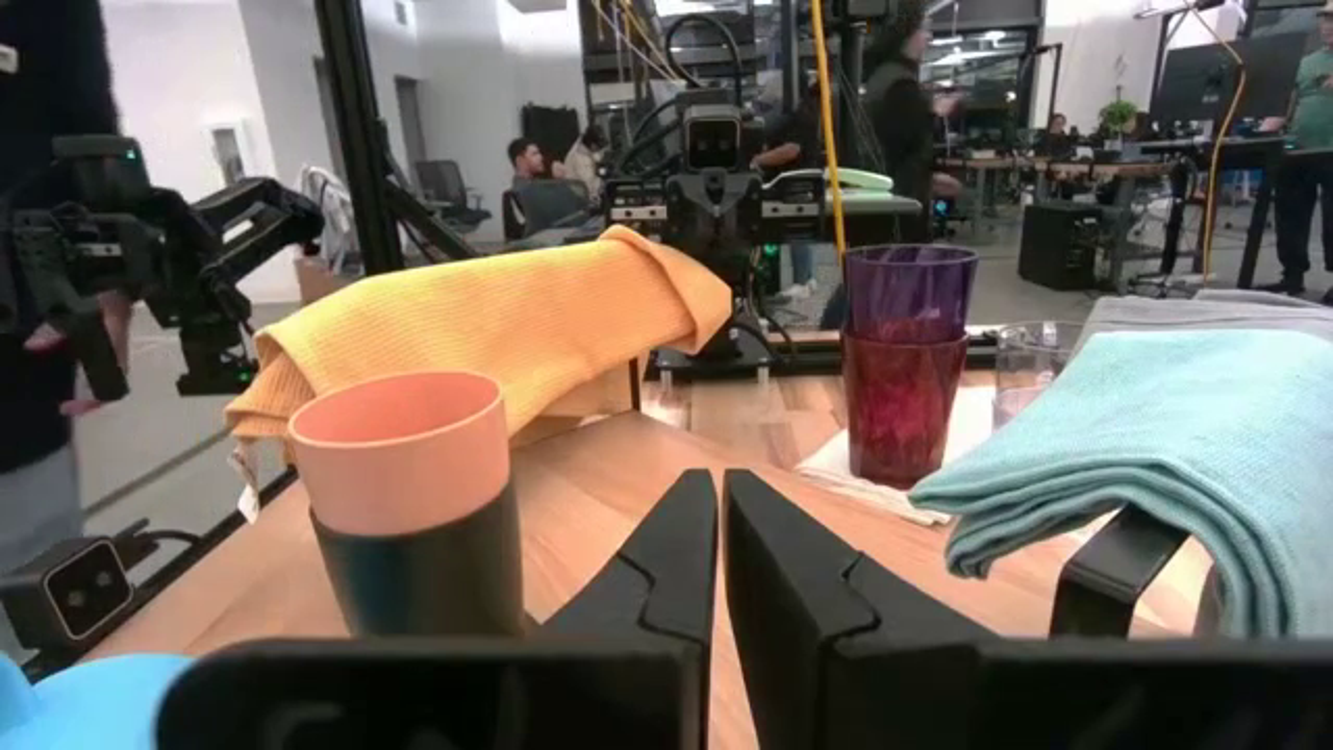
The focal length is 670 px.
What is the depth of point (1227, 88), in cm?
421.3
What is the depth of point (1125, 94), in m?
4.861
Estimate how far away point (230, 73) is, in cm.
496.9
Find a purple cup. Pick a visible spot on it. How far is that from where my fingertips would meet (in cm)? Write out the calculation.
Where the fingertips would meet: at (725, 494), depth ≈ 10.9 cm
Purple cup: at (909, 280), depth ≈ 46.4 cm
Forward = object depth − fingertip depth = 46.4 − 10.9 = 35.5 cm
Right of the fingertips ≈ 16.2 cm
Down from the fingertips ≈ -8.8 cm
Distance = √(forward² + right² + down²) = √(35.5² + 16.2² + (-8.8)²) = 40.0 cm
